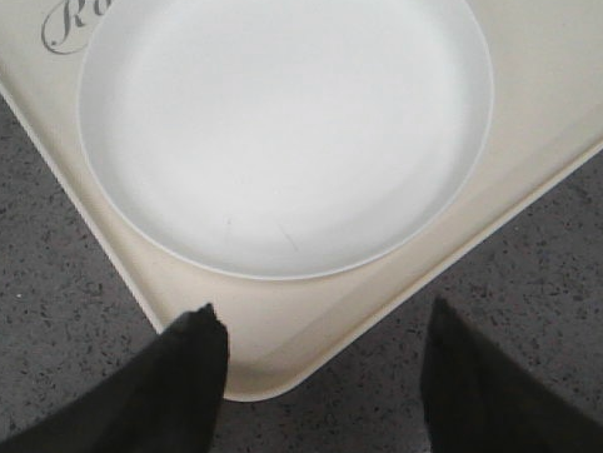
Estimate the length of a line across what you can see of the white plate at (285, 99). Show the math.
Physical size: about 18.2 cm
Edges: (79, 111), (489, 111)
Size in the image = 489 - 79 = 410 px
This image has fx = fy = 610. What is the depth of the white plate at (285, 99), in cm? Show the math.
Depth = focal length * physical size / size in the image = 610 * 18.2 / 410 = 27.1 cm
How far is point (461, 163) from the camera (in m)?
0.27
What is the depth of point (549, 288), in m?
0.26
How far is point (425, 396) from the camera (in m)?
0.12
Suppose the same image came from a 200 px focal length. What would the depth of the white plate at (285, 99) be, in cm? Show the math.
Depth = focal length * physical size / size in the image = 200 * 18.2 / 410 = 8.9 cm
